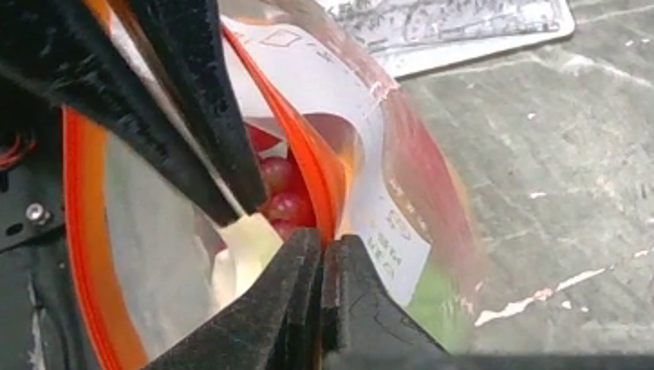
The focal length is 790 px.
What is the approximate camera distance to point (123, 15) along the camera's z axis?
12.0 centimetres

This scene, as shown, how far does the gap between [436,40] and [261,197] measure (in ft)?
1.05

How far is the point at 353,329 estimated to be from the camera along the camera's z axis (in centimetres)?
9.5

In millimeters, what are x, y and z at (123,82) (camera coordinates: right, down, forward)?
(-30, -16, 118)

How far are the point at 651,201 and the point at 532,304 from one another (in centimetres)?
8.0

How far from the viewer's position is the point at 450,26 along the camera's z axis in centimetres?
45.4

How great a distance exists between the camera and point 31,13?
102 mm

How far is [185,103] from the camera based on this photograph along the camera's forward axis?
129 millimetres

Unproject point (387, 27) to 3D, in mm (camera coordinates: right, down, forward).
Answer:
(36, -94, 464)

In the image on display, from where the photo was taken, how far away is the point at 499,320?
377mm

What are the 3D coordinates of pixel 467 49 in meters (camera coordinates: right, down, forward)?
(0.081, -0.078, 0.445)

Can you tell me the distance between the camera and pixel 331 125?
18.2cm

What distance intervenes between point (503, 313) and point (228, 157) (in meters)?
0.27

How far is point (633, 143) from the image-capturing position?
40.0cm

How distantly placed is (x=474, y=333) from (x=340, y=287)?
0.918 ft

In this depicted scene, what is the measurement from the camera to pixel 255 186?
0.495 feet
